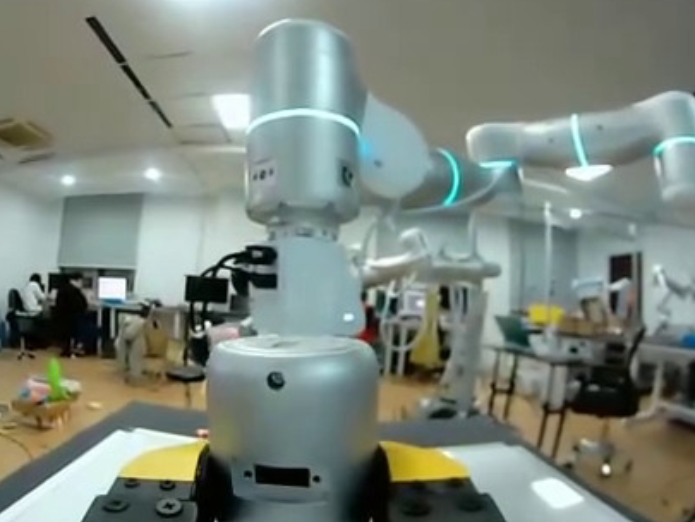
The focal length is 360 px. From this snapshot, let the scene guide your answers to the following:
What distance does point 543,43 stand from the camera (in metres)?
1.859

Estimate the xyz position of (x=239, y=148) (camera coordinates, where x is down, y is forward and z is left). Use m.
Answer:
(-1.269, 3.786, 1.167)

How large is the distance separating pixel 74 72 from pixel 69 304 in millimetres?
3031

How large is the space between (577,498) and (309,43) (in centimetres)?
53.8

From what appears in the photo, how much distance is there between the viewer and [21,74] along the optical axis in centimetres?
170.4

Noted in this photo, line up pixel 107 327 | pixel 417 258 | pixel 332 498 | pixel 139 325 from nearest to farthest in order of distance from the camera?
pixel 332 498, pixel 417 258, pixel 139 325, pixel 107 327

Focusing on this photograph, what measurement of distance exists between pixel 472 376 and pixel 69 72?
363.3cm

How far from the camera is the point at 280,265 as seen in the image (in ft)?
0.853

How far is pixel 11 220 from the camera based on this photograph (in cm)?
340.8

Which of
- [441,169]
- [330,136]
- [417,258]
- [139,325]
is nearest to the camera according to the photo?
[330,136]

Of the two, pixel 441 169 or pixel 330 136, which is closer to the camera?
pixel 330 136

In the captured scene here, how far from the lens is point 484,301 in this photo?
211.9 cm

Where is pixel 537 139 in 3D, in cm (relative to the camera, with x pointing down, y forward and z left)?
(-22.1, 57.0, -34.9)

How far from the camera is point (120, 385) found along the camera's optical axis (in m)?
2.859

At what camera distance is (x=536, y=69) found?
2.157m

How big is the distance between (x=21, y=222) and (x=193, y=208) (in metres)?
2.683

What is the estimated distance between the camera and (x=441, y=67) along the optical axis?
2.359 m

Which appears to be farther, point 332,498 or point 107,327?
point 107,327

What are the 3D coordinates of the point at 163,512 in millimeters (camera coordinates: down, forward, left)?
(56, 59, 39)

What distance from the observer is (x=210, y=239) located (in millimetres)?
4663

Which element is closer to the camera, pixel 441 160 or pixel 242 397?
pixel 242 397

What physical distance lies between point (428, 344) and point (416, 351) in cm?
17.4

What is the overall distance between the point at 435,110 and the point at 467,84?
1.632ft
